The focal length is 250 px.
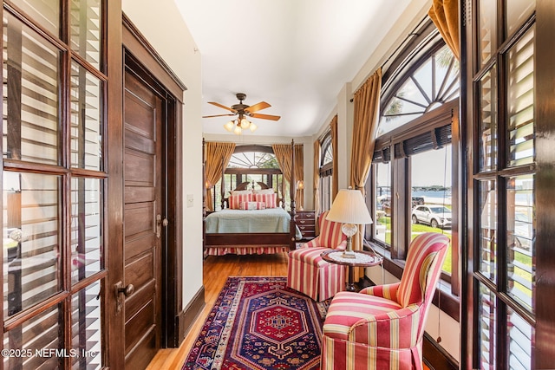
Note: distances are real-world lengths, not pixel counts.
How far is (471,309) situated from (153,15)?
7.24ft

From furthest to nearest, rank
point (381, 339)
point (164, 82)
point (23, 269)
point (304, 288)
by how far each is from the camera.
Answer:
point (304, 288) → point (164, 82) → point (381, 339) → point (23, 269)

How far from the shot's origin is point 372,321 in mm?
1393

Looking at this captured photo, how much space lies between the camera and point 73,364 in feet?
2.20

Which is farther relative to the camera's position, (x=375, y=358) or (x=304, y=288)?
(x=304, y=288)

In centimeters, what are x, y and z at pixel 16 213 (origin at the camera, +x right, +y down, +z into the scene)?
(-57, 6, 54)

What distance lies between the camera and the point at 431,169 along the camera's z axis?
83.4 inches

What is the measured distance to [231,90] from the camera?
3625 mm

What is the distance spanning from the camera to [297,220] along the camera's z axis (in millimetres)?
5984

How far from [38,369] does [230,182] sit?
21.2ft

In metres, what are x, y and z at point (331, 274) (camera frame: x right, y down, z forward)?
(0.61, 1.01, 2.79)

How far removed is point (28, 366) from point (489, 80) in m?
1.43

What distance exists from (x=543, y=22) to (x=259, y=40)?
2.23m

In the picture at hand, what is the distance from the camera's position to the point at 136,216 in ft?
5.34

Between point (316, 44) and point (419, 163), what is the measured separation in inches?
58.6

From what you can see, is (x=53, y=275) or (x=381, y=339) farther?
(x=381, y=339)

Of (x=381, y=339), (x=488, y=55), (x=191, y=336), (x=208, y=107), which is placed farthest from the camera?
(x=208, y=107)

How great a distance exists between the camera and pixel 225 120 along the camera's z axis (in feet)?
17.5

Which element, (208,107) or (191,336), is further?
(208,107)

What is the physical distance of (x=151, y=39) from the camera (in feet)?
5.16

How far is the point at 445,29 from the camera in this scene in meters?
1.46

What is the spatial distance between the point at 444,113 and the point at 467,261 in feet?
4.36

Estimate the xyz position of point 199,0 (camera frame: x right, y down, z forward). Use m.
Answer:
(-0.58, -1.37, 1.84)
